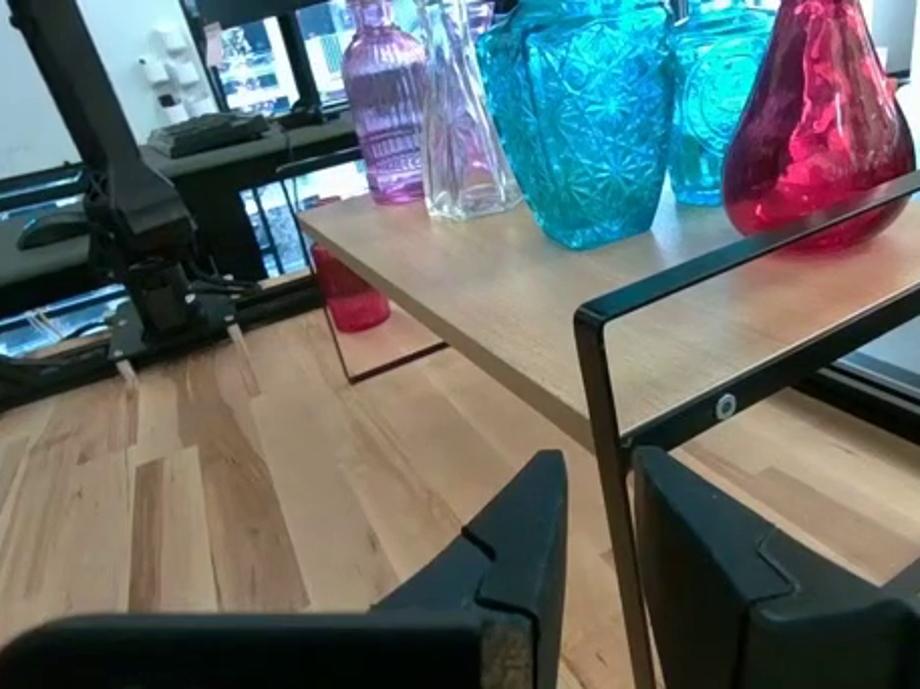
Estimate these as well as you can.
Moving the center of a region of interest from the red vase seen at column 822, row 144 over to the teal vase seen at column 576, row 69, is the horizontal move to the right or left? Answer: left
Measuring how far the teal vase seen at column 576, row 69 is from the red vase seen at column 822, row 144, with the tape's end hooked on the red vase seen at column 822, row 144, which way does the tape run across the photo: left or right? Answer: left
